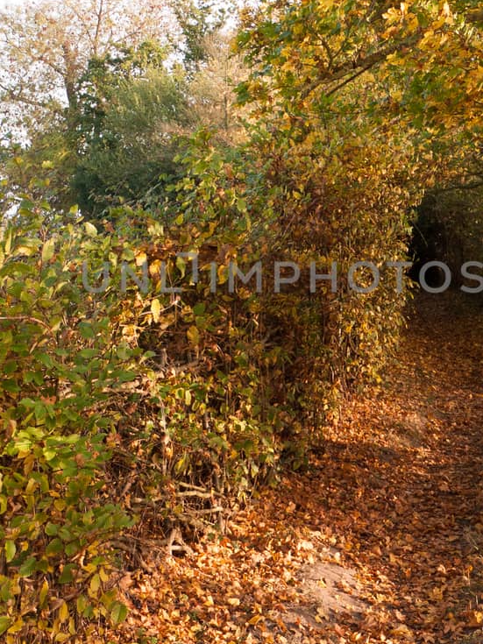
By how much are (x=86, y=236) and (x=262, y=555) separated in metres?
2.99

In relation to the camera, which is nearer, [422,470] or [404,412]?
[422,470]

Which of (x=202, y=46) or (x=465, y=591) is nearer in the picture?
(x=465, y=591)

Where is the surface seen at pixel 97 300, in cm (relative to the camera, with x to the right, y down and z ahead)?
(-86, -14, 516)

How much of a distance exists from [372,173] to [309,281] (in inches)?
72.1

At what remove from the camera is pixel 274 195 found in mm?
6906

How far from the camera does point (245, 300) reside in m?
7.08

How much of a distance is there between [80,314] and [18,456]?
3.16 ft

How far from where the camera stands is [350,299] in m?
9.75

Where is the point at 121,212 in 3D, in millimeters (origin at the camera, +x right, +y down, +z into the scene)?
(-819, -758, 5854)

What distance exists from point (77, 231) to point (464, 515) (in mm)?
4851

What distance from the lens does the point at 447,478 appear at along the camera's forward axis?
356 inches

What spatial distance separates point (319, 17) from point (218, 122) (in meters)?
18.3

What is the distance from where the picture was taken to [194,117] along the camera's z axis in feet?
84.1

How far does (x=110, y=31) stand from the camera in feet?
97.4

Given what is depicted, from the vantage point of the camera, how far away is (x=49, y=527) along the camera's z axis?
4.13 meters

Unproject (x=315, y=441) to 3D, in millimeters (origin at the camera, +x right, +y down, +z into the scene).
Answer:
(771, 1223, 8882)

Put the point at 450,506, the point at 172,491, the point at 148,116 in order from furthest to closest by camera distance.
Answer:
1. the point at 148,116
2. the point at 450,506
3. the point at 172,491

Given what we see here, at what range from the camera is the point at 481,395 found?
12698 millimetres

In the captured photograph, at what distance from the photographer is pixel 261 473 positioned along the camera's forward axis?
7801mm

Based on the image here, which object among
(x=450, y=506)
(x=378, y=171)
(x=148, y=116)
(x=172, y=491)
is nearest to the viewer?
(x=172, y=491)

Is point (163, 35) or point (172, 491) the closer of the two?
point (172, 491)

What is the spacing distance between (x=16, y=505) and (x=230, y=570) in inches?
105
